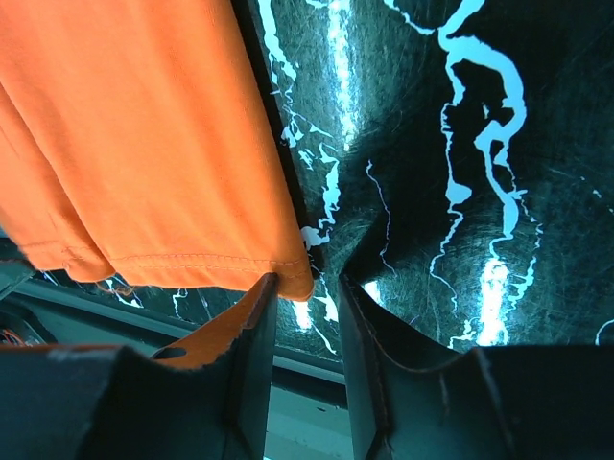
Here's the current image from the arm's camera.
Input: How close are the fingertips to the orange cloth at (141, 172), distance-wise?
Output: 3.1 in.
